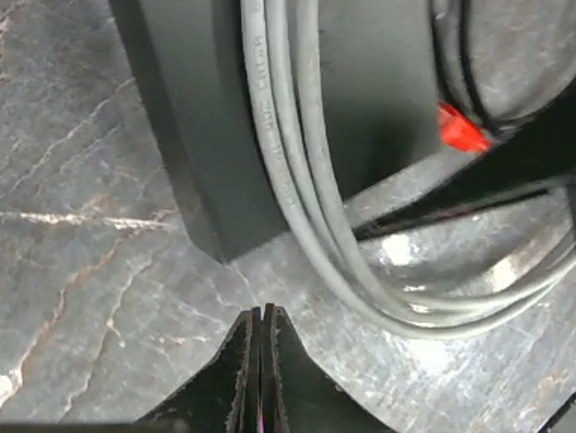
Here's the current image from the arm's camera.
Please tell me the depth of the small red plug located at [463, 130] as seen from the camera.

~26.4 cm

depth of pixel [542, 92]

~30.1 cm

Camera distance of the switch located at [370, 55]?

~20.0 cm

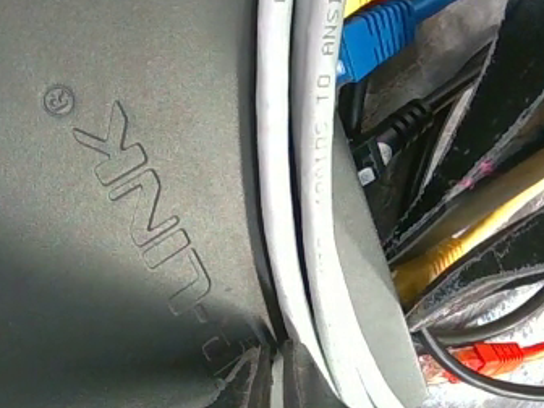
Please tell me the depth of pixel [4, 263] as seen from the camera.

~12.0 cm

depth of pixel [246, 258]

~14.1 cm

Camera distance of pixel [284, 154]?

~13.1 cm

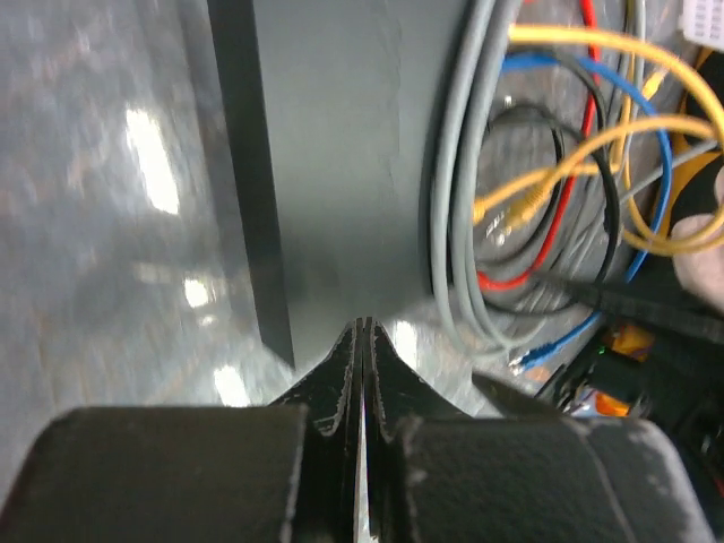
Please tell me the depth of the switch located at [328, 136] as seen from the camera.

~13.8 cm

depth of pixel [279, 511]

~3.0 cm

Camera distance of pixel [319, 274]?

~15.6 cm

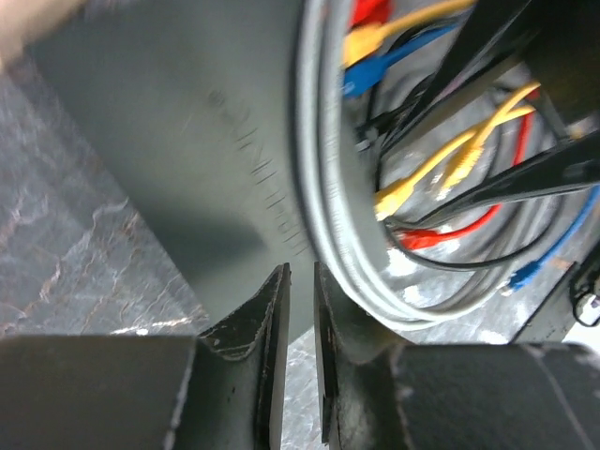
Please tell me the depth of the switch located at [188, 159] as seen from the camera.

~14.5 cm

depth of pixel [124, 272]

~15.8 cm

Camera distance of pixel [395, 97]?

~21.6 cm

